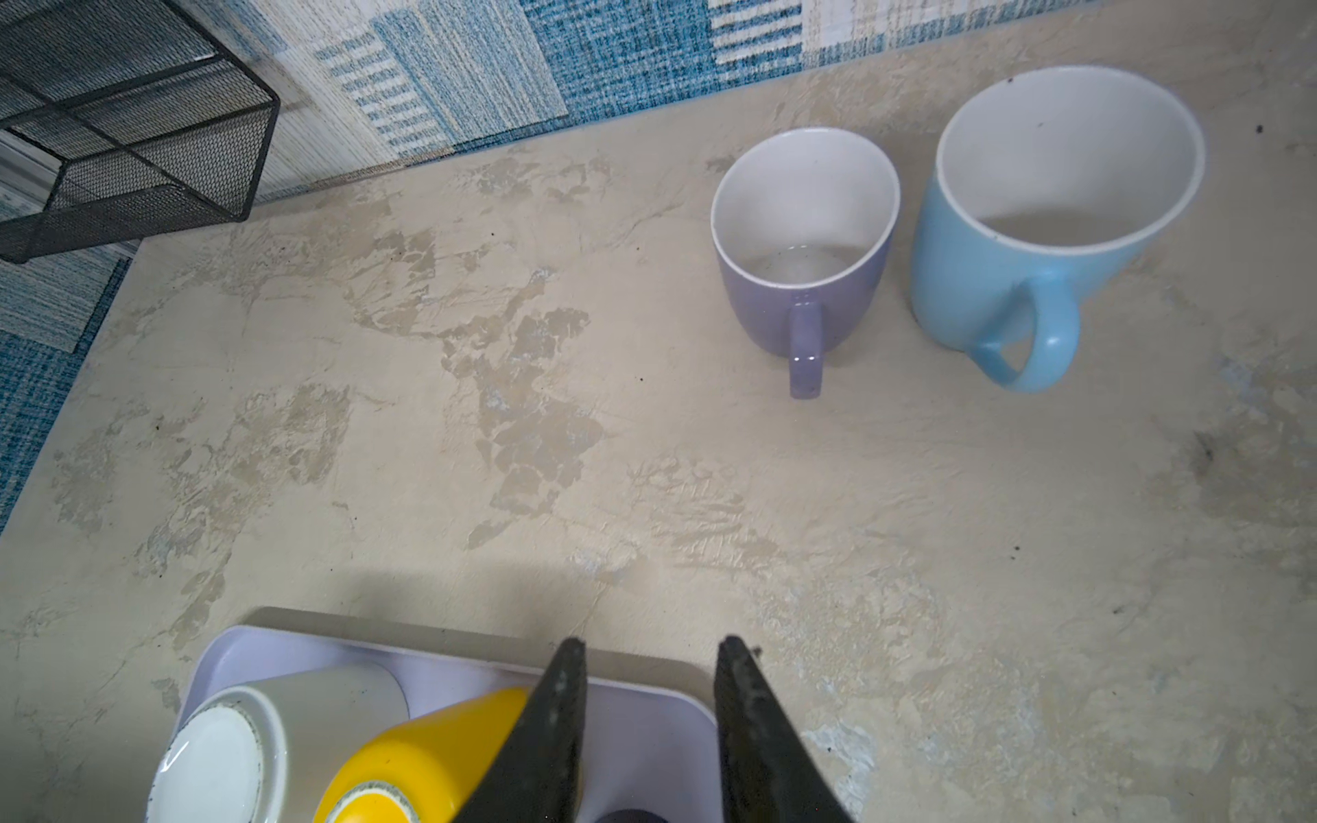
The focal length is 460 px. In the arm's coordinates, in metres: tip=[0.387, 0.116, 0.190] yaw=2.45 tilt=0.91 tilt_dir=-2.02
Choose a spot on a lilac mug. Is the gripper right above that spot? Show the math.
Lilac mug: pixel (807, 201)
Going straight down, the gripper lands at: (742, 637)
Gap right in the image ≈ 0.062 m
Gap up in the image ≈ 0.219 m
Image right, in the arm's axes = (cos(yaw), sin(yaw)) = (cos(2.45), sin(2.45)) = (-0.770, 0.638)
Image up, in the arm's axes = (-sin(yaw), cos(yaw)) = (-0.638, -0.770)
Move = gap right × image right + gap up × image up = 0.062 × (-0.770, 0.638) + 0.219 × (-0.638, -0.770) = (-0.187, -0.129) m
Goal = tip + move = (0.387, 0.116) + (-0.187, -0.129) = (0.200, -0.013) m
Length of the move = √((-0.187)² + (-0.129)²) = 0.227 m
Lined up (within 0.02 m)? 0.227 ≥ 0.02, so no
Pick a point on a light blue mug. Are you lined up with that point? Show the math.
Light blue mug: pixel (1072, 156)
Going straight down, the gripper lands at: (742, 637)
Gap right in the image ≈ 0.170 m
Gap up in the image ≈ 0.185 m
Image right, in the arm's axes = (cos(yaw), sin(yaw)) = (cos(2.45), sin(2.45)) = (-0.770, 0.638)
Image up, in the arm's axes = (-sin(yaw), cos(yaw)) = (-0.638, -0.770)
Move = gap right × image right + gap up × image up = 0.170 × (-0.770, 0.638) + 0.185 × (-0.638, -0.770) = (-0.249, -0.034) m
Goal = tip + move = (0.387, 0.116) + (-0.249, -0.034) = (0.138, 0.082) m
Length of the move = √((-0.249)² + (-0.034)²) = 0.251 m
Lined up (within 0.02 m)? 0.251 ≥ 0.02, so no
